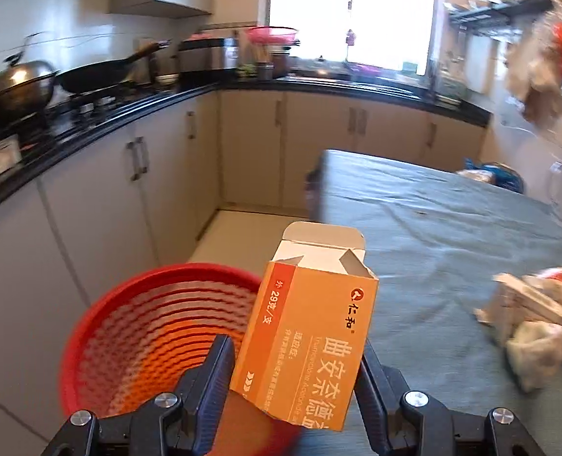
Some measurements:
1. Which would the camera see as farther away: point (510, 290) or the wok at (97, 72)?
That's the wok at (97, 72).
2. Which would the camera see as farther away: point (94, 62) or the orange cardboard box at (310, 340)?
That's point (94, 62).
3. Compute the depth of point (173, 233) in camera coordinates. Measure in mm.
Estimated at 1221 mm.
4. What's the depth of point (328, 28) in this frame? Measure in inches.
Depth: 66.3 in.
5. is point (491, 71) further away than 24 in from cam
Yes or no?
Yes
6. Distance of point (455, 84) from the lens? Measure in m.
The camera is 1.511 m from point (455, 84).
